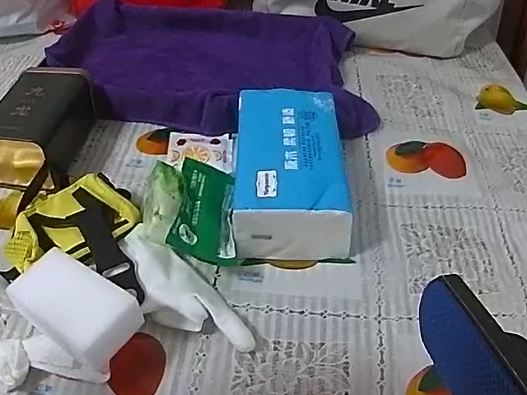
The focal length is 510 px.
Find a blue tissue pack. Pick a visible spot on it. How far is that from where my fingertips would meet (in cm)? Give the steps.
Where the fingertips would meet: at (210, 269), depth ≈ 12.9 cm
Blue tissue pack: at (288, 196), depth ≈ 36.0 cm
Ahead = object depth − fingertip depth = 36.0 − 12.9 = 23.1 cm
Right of the fingertips ≈ 5.8 cm
Down from the fingertips ≈ 1.1 cm
Distance = √(ahead² + right² + down²) = √(23.1² + 5.8² + 1.1²) = 23.8 cm
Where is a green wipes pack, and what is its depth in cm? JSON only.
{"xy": [202, 230], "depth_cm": 37.6}
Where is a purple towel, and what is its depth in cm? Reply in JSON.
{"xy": [179, 70], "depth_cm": 60.8}
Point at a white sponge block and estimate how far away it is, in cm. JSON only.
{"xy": [87, 315], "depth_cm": 29.0}
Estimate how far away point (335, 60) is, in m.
0.574
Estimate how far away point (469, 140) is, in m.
0.488
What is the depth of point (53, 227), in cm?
38.9
